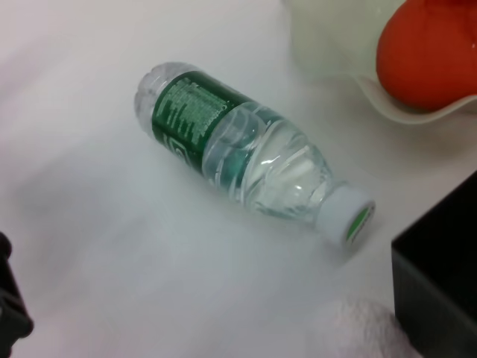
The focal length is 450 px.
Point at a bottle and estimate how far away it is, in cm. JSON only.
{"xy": [250, 152], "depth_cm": 25.6}
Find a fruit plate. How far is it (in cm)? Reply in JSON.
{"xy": [335, 33], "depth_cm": 33.4}
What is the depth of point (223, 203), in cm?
30.7
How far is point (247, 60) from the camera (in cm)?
37.3
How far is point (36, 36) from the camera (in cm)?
48.3
